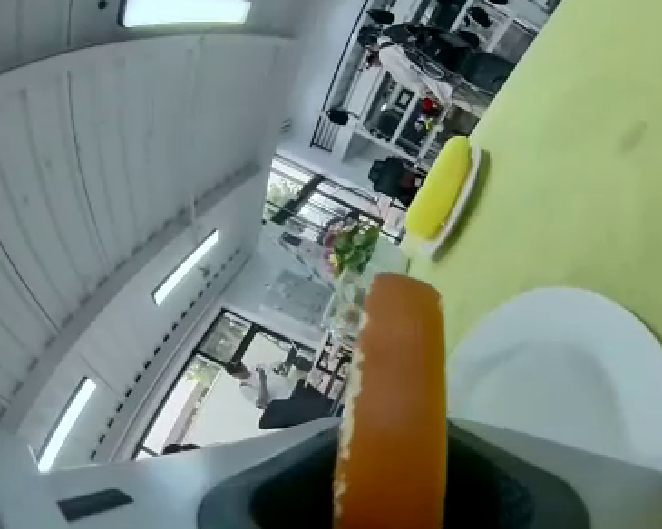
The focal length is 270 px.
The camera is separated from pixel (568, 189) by 13.4 centimetres.
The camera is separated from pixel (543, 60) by 23.8 centimetres.
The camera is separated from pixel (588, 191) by 11.4 centimetres.
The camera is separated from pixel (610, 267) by 8.5 centimetres.
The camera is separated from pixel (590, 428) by 6.3 centimetres.
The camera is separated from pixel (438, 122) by 204.3 centimetres.
